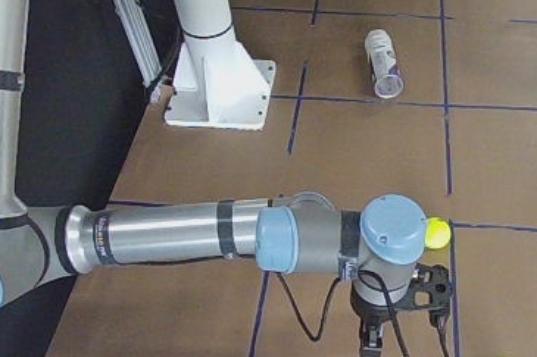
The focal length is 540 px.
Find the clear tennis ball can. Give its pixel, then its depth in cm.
(389, 81), 149.6 cm
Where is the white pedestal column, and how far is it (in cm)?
(215, 84), 136.9 cm
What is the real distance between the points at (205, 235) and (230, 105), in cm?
79.9
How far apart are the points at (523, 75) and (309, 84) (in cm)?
60.0
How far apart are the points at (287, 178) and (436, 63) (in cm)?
58.9
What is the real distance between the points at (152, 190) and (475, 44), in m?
1.020
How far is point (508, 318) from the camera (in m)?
1.100
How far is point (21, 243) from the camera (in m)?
0.618
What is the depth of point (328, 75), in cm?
153.3
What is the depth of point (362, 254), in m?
0.611
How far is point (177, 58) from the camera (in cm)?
141.1
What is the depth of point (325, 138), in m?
1.392
